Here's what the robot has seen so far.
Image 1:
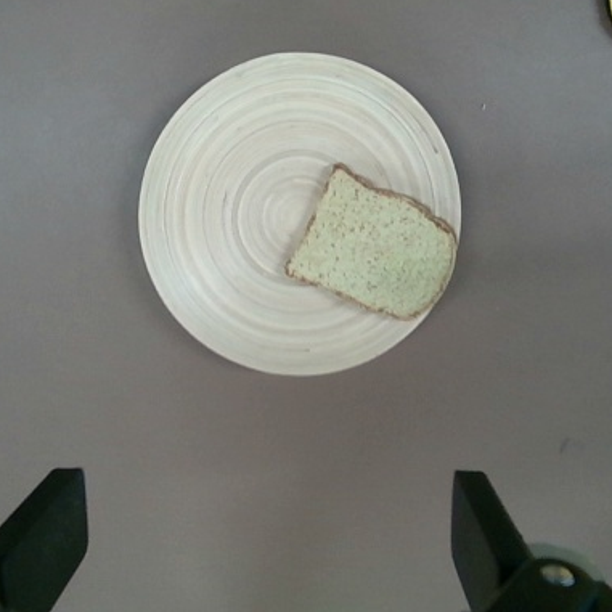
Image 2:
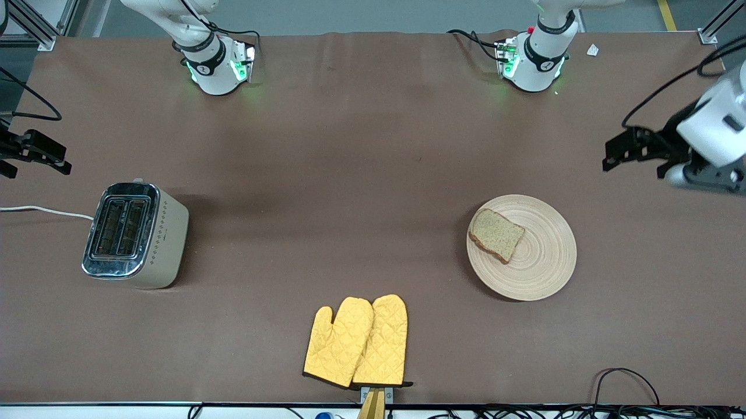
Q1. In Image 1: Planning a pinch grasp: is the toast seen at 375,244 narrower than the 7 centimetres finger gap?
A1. no

